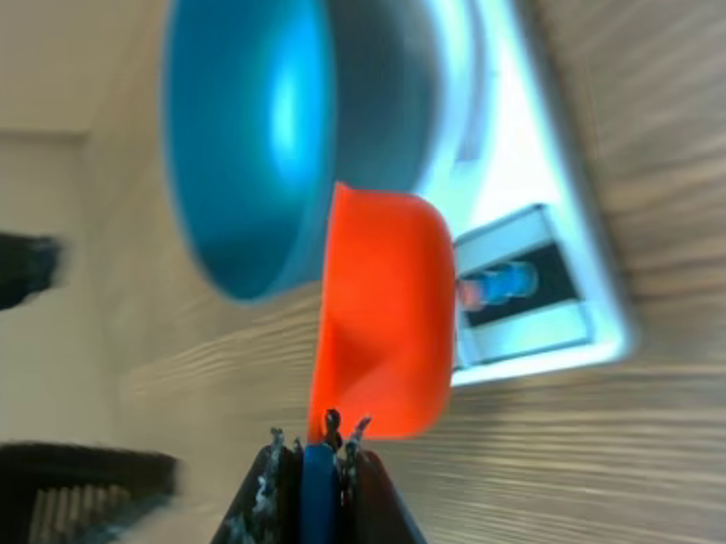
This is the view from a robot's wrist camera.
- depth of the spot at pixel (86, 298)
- 94.1 cm
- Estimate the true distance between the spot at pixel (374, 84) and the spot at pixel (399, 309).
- 11.3 cm
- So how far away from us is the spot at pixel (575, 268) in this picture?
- 22.7 cm
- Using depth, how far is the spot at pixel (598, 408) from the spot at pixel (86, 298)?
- 86.9 cm
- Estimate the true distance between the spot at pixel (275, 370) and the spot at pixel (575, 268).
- 29.7 cm
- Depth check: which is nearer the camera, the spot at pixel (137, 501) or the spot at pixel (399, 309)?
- The spot at pixel (399, 309)
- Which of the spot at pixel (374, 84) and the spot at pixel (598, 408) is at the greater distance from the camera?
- The spot at pixel (598, 408)
